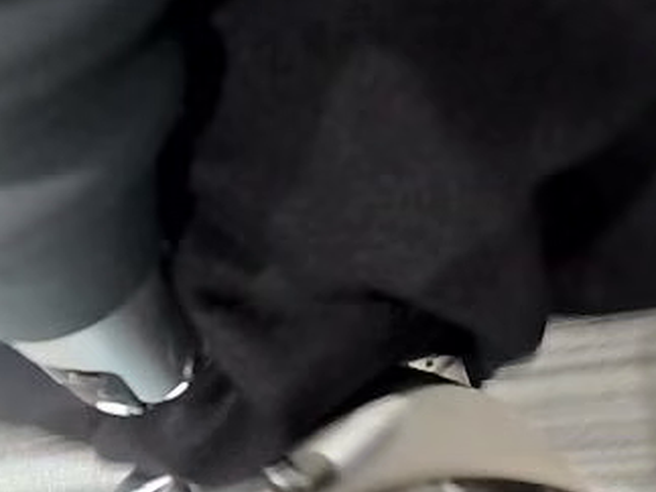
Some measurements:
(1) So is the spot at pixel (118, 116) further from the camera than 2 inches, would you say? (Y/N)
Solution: Y
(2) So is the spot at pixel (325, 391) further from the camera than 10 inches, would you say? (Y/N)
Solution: N
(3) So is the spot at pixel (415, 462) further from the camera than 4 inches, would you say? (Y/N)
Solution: Y
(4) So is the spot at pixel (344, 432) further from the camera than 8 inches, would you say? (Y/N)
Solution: N
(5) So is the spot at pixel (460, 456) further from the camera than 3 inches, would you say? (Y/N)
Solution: Y
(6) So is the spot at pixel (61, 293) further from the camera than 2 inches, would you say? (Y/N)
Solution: Y
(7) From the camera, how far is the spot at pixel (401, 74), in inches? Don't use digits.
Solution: Four inches
